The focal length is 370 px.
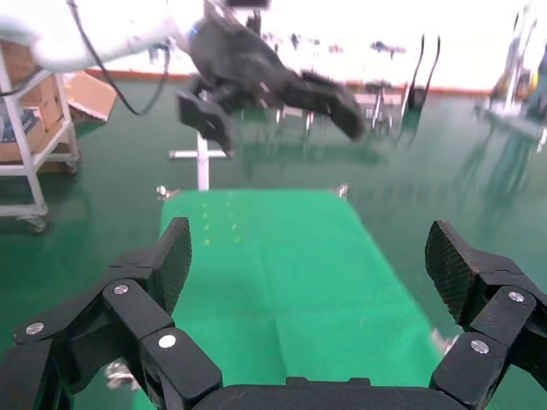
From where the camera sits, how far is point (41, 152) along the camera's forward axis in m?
2.065

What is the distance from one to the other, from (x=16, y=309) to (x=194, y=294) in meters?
1.213

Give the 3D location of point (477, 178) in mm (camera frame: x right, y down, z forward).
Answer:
(1609, -212, 2870)

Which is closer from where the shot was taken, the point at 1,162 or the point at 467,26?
the point at 1,162

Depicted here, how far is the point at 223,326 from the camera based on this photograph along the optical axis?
2.507ft

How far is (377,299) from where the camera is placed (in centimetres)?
81.5

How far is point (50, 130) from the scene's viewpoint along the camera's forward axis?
226.7 cm

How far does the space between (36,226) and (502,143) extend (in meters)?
3.778

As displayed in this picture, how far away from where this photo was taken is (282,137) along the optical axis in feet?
11.376

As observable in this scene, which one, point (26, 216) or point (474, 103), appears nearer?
point (26, 216)

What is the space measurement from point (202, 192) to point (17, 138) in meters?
1.223

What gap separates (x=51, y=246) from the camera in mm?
1958

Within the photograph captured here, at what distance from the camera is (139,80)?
158.67 inches

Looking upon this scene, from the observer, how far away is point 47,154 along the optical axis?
2.114 metres

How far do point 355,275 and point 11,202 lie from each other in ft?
7.053

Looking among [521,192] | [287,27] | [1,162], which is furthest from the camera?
[287,27]

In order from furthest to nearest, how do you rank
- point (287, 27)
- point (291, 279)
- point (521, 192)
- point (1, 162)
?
point (287, 27) > point (521, 192) > point (1, 162) > point (291, 279)

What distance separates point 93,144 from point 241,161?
1183 mm

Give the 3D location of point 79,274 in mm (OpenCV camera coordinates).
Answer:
(-914, 330, 1787)

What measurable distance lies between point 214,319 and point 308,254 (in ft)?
0.968

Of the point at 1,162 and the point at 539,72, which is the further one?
the point at 539,72

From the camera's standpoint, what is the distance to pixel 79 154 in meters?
2.680

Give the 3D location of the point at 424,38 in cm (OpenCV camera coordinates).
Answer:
(163.8, -180.4, 398.0)
